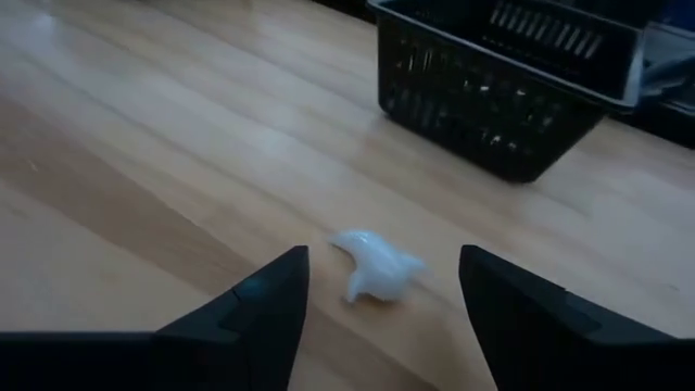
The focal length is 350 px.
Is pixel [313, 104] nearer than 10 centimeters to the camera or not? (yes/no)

No

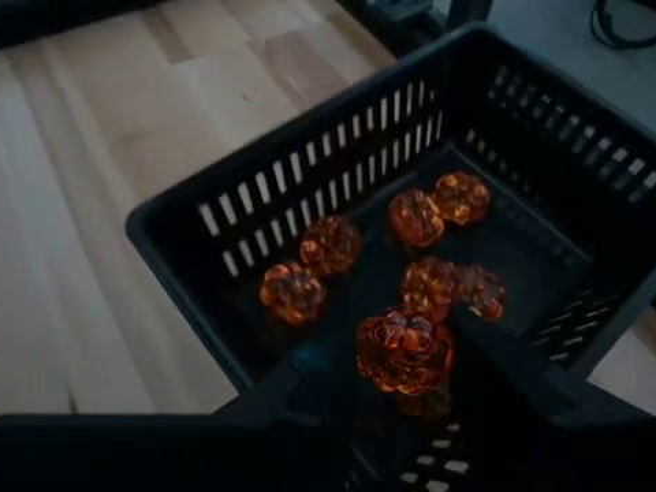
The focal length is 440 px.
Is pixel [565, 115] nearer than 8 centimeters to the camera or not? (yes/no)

No

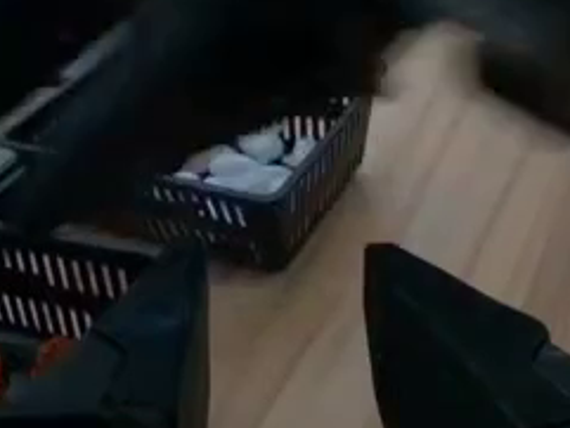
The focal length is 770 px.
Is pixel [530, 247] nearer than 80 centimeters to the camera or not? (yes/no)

Yes

